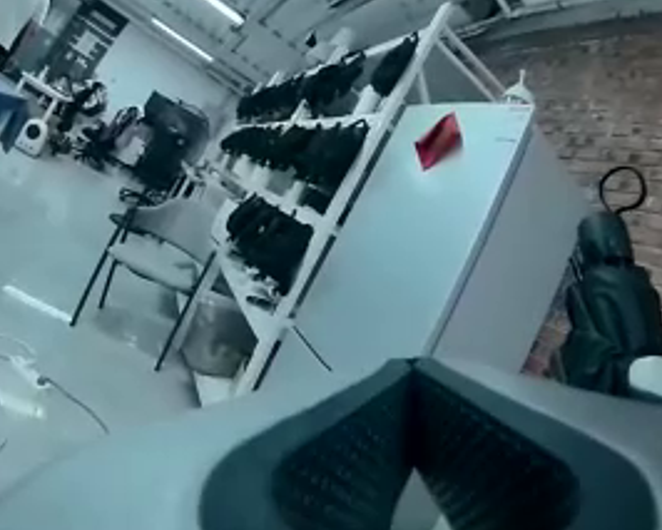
From where this photo was taken, how far away is pixel (324, 51) (metres)? Answer in a sentence.
Answer:
The distance between the lens and pixel (324, 51) is 2.4m.
What's the distance to pixel (130, 75) from the camera position (metres)? Answer in a sentence.
Answer:
Measured from the camera, pixel (130, 75) is 4.6m away.
Between pixel (180, 143) and pixel (324, 51), how far is it (metres)? Answer in a sentence.
Answer:
Pixel (324, 51) and pixel (180, 143) sit about 3.5m from each other.
